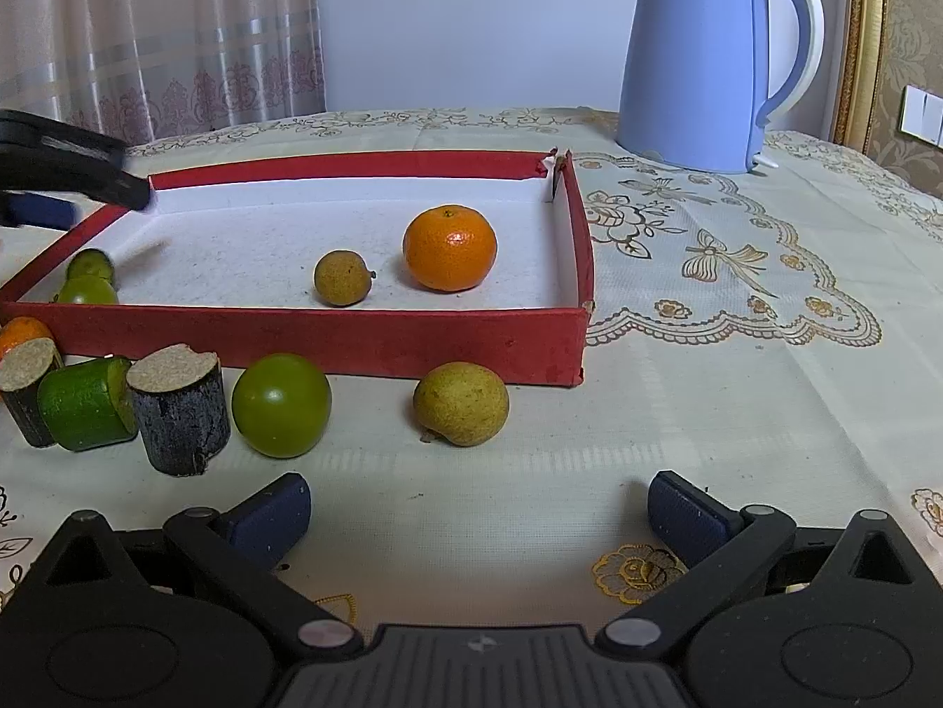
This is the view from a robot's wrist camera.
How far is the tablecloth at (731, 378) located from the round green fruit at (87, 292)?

0.302 m

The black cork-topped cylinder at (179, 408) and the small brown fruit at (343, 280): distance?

0.101 m

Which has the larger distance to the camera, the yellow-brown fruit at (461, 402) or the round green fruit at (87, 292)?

The round green fruit

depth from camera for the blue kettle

0.386 m

